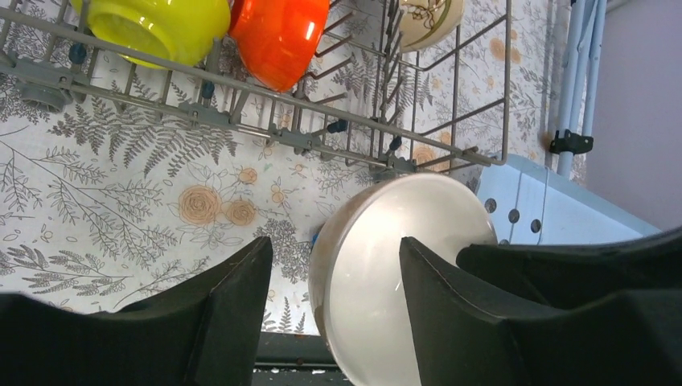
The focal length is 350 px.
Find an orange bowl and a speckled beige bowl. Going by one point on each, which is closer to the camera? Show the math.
Orange bowl: pixel (277, 26), depth ≈ 27.7 cm
Speckled beige bowl: pixel (432, 19), depth ≈ 34.7 cm
Compare the depths: 27.7 < 34.7
Answer: orange bowl
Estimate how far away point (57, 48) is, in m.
0.307
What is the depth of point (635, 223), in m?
0.529
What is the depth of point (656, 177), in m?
0.603
